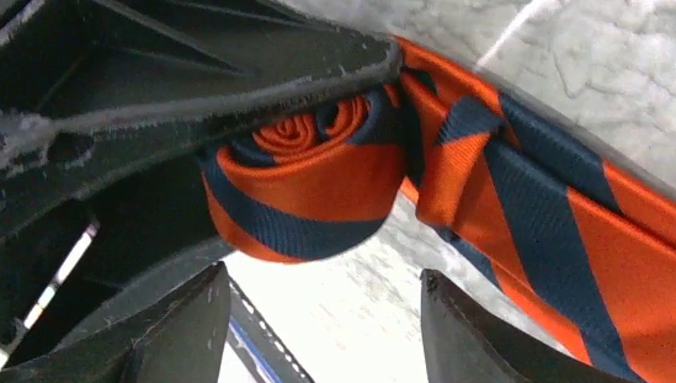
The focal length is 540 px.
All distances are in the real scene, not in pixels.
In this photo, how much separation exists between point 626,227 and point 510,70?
0.142 ft

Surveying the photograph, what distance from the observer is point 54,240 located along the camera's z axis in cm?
15.2

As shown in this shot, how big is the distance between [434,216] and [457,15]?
5.3 centimetres

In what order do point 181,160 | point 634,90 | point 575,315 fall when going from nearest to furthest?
point 634,90 → point 575,315 → point 181,160

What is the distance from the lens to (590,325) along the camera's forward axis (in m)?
0.123

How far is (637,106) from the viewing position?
0.104m

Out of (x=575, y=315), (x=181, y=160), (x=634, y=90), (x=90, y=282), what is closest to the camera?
(x=634, y=90)

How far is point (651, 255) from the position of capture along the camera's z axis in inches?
4.17

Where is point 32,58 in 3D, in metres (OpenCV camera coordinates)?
(-0.069, -0.030, 0.122)

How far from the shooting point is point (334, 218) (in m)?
0.135

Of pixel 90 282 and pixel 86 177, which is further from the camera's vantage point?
pixel 90 282

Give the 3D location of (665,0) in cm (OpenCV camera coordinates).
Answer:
(5.7, -3.3, 9.3)

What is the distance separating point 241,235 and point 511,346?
0.247ft

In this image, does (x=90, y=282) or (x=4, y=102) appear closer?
(x=4, y=102)

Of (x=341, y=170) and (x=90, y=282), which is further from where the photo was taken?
(x=90, y=282)

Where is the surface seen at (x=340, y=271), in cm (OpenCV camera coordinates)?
(0.1, 3.7, 24.7)

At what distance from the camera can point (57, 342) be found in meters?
0.147

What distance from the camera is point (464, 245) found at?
5.90 inches

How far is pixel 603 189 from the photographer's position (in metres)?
0.112

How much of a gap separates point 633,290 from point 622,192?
0.070ft

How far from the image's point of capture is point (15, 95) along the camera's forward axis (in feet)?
0.391

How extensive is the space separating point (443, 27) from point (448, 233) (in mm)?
56

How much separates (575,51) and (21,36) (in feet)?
0.388
